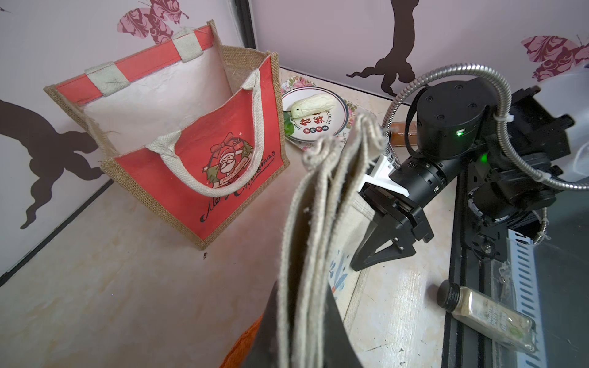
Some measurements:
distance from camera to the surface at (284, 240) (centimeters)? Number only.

7.5

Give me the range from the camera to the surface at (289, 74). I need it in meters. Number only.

0.685

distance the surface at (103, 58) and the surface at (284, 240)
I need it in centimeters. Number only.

60.2

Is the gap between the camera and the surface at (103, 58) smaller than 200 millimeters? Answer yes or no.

No.

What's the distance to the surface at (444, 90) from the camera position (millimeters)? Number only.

222

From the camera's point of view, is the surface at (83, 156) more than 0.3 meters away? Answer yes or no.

Yes.

